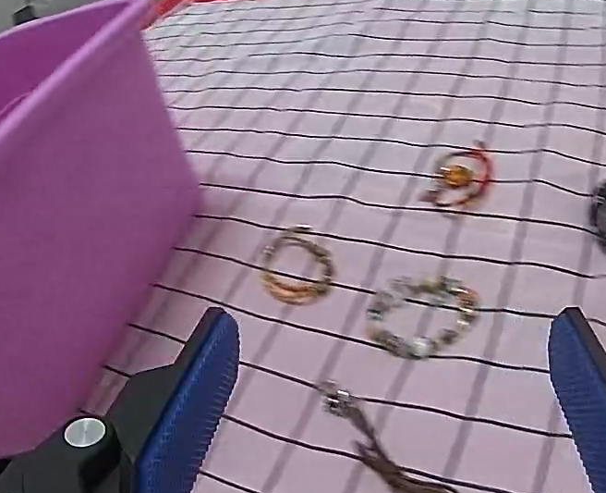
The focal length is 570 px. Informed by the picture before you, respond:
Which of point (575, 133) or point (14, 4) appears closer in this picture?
point (575, 133)

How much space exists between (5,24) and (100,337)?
1665 mm

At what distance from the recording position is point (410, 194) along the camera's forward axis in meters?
0.430

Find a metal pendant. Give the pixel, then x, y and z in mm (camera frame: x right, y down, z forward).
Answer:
[376,456], at (37, 114, 292)

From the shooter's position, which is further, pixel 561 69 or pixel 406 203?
pixel 561 69

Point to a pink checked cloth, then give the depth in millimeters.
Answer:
(484,76), 516 millimeters

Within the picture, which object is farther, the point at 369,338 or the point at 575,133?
the point at 575,133

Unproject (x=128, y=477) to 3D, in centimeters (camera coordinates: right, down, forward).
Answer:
(-2.6, 3.4, 7.6)

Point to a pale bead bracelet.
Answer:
[424, 316]

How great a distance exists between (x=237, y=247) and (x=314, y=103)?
0.197 meters

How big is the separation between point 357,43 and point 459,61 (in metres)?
0.138

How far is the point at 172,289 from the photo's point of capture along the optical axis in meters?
0.428

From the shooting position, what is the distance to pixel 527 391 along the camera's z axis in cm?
29.2

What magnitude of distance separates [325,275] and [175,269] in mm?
125

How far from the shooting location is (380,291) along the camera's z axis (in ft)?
1.234

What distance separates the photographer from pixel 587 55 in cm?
49.9

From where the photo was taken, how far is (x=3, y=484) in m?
0.075

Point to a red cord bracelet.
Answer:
[461, 179]

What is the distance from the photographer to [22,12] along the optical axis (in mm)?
1364

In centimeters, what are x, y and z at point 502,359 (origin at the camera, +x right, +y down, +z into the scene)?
(11.4, 6.8, 31.2)

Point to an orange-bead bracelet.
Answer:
(299, 267)

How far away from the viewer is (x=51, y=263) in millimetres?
333
